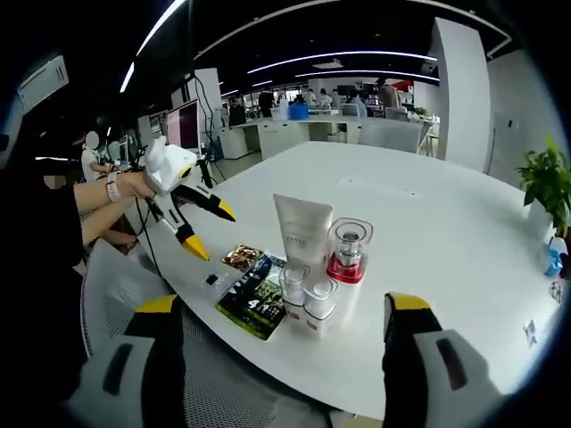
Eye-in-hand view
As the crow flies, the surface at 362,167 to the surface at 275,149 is 100.5 inches.
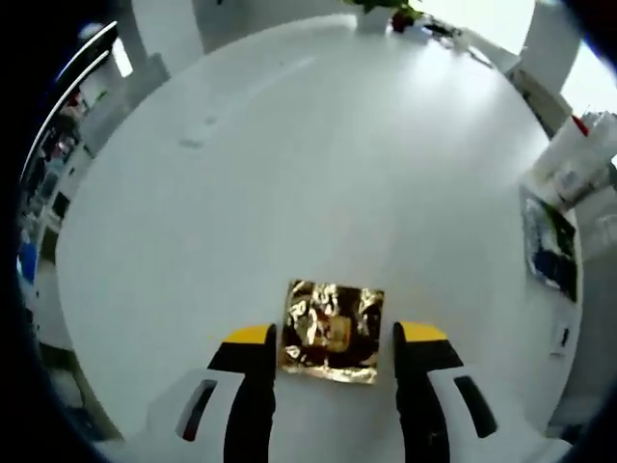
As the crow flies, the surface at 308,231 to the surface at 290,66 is 13.4 inches.
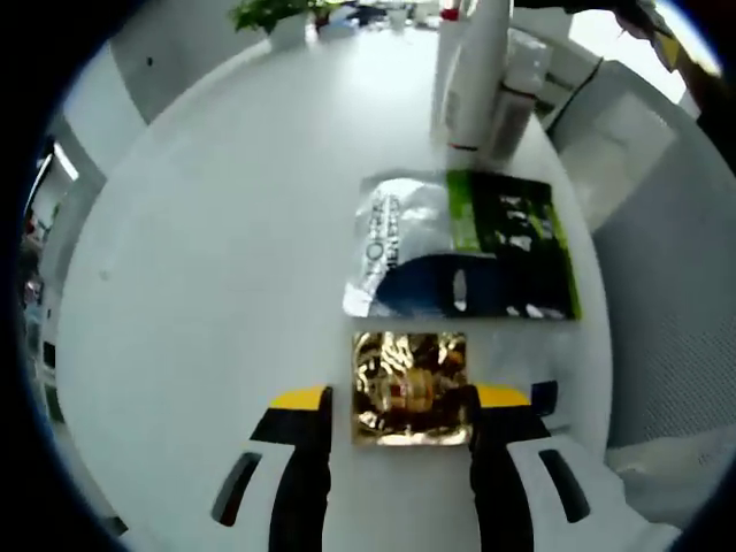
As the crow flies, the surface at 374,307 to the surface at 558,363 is 4.8 inches.
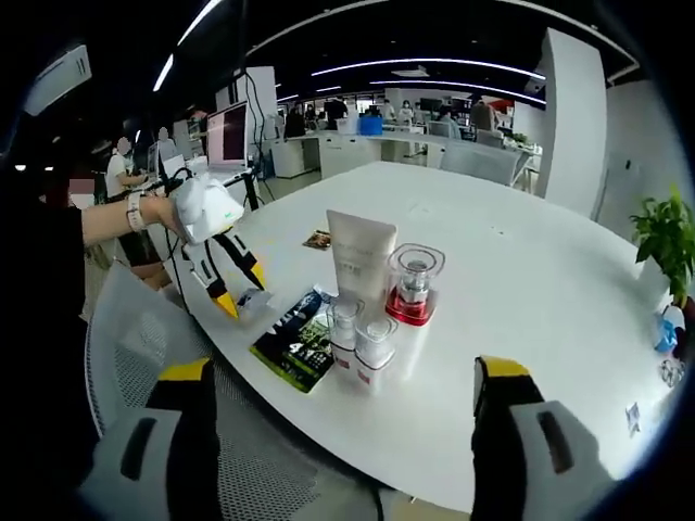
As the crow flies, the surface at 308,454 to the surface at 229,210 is 11.1 inches.
